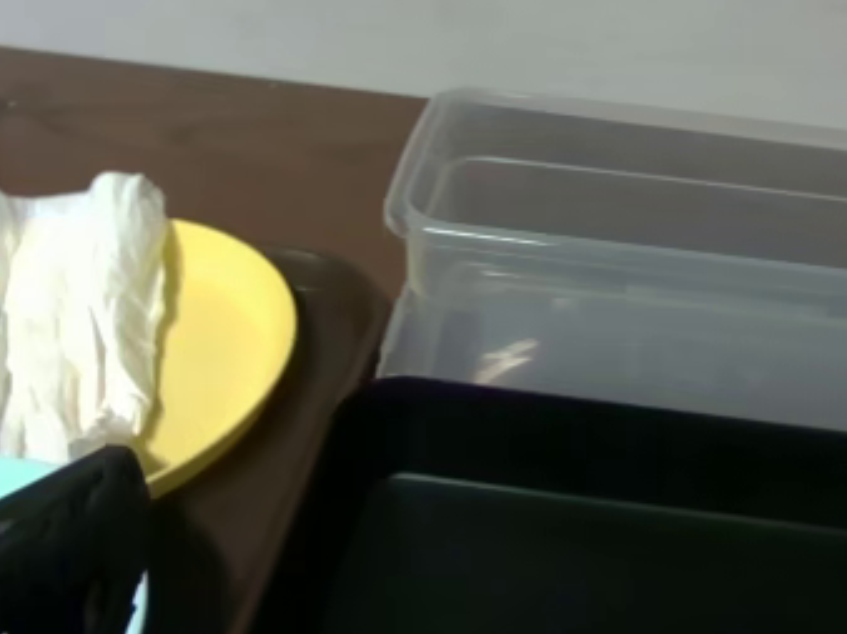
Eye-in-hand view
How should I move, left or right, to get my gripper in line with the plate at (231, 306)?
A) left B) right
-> A) left
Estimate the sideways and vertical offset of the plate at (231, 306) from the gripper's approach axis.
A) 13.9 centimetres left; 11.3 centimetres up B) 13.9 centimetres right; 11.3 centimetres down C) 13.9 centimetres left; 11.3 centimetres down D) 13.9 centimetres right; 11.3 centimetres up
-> C) 13.9 centimetres left; 11.3 centimetres down
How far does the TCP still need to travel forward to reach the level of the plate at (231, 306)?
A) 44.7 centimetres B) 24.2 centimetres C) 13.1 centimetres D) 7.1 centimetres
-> B) 24.2 centimetres
